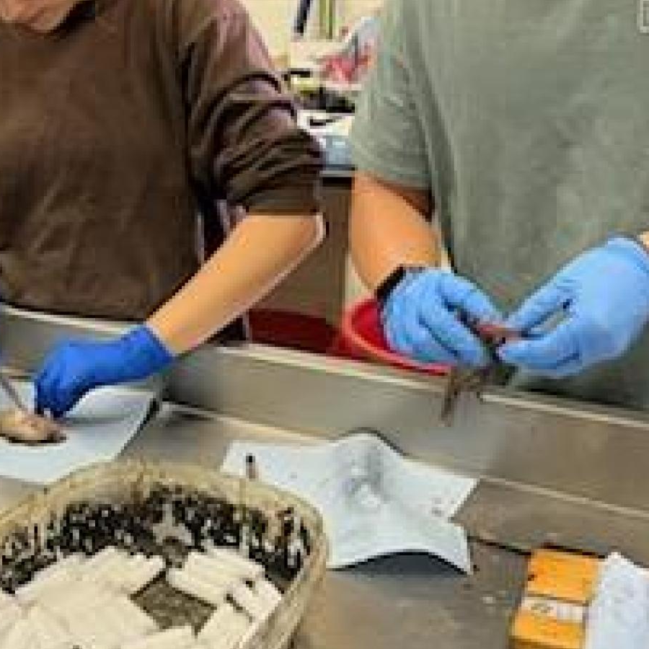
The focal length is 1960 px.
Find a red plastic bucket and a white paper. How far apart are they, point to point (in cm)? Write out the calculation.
Red plastic bucket: at (375, 341), depth ≈ 293.1 cm
White paper: at (1, 455), depth ≈ 212.5 cm
Offset in the image plane ≈ 48.6 cm
Depth offset = 293.1 − 212.5 = 80.6 cm
Distance = √(offset in the image plane² + depth offset²) = √(48.6² + 80.6²) = 94.1 cm
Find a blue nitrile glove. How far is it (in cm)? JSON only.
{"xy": [589, 309], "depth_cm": 189.2}
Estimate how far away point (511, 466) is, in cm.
202.5
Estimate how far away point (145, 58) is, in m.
2.36
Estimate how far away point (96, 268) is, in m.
2.41
